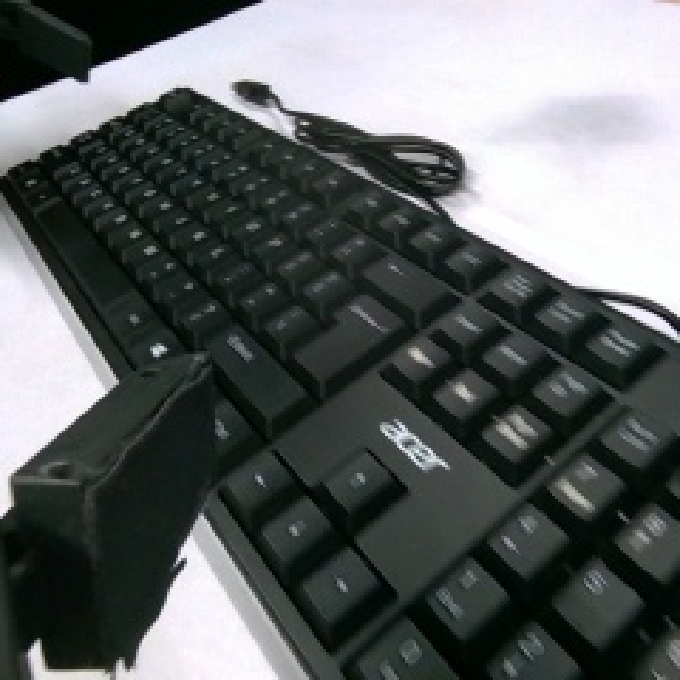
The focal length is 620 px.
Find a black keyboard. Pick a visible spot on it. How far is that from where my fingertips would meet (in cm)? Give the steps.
Where the fingertips would meet: pixel (436, 376), depth ≈ 11.2 cm
Black keyboard: pixel (460, 531), depth ≈ 14.6 cm
Forward = object depth - fingertip depth = 14.6 - 11.2 = 3.4 cm
Right of the fingertips ≈ 0.8 cm
Down from the fingertips ≈ 3.9 cm
Distance = √(forward² + right² + down²) = √(3.4² + 0.8² + 3.9²) = 5.2 cm
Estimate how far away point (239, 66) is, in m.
0.457
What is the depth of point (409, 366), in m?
0.181
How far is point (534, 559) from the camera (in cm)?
13.6
